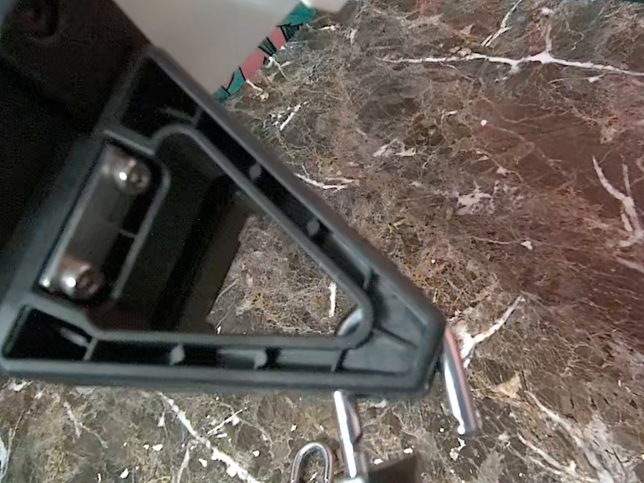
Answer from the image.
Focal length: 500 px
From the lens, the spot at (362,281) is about 9.5 centimetres away.
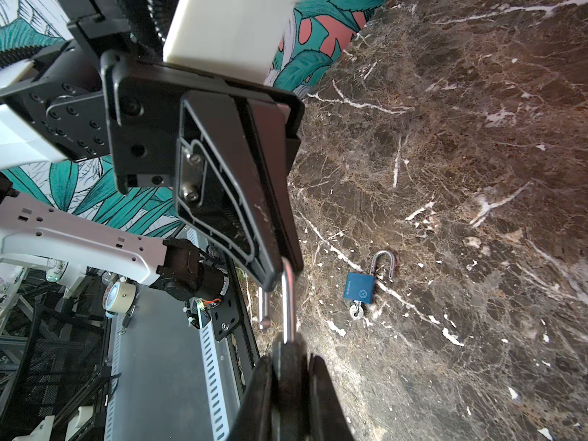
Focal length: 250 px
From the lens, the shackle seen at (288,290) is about 9.0 centimetres away.
